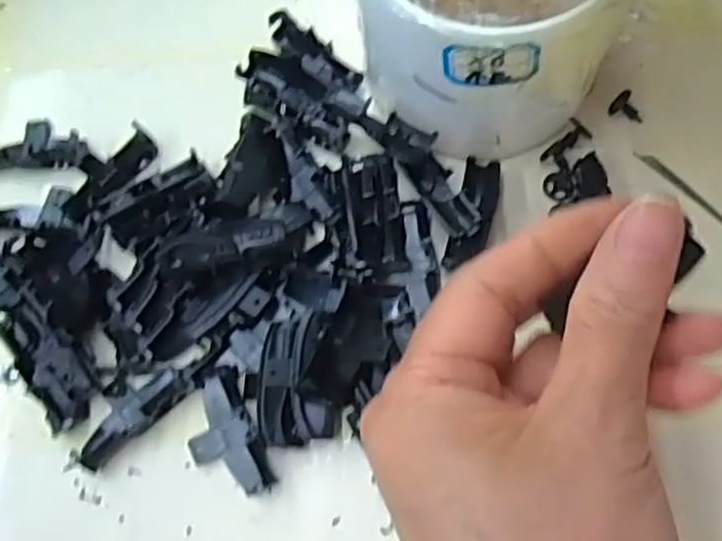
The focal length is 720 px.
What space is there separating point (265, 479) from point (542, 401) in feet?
0.341

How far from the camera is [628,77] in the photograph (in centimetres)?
26.9

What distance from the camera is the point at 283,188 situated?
26.0 centimetres

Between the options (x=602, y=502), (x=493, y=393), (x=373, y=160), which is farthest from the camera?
(x=373, y=160)

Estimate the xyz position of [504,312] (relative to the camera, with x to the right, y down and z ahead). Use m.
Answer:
(0.035, 0.010, 0.174)

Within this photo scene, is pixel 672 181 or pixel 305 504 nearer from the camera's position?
pixel 305 504

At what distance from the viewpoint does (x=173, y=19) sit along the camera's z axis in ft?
0.973

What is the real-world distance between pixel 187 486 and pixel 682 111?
21.8 cm

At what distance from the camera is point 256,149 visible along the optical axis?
10.13 inches

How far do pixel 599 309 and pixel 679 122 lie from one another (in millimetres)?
137

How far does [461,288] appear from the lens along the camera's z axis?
0.572 feet

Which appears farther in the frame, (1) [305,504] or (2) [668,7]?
(2) [668,7]

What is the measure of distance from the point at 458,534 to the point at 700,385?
6.7 centimetres

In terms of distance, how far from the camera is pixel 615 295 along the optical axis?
0.158 meters

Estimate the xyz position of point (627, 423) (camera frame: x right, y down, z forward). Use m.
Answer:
(0.055, 0.032, 0.148)

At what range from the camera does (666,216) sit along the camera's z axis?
0.514ft

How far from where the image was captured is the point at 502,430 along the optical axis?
0.153m

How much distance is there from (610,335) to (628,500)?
34 mm

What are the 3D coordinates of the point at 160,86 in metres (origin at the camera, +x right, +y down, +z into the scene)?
(-0.078, -0.072, 0.283)

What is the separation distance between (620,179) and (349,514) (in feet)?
0.490

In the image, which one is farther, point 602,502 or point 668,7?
point 668,7

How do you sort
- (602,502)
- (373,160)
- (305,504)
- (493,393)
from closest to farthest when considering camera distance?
(602,502) < (493,393) < (305,504) < (373,160)

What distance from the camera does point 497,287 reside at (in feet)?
0.571
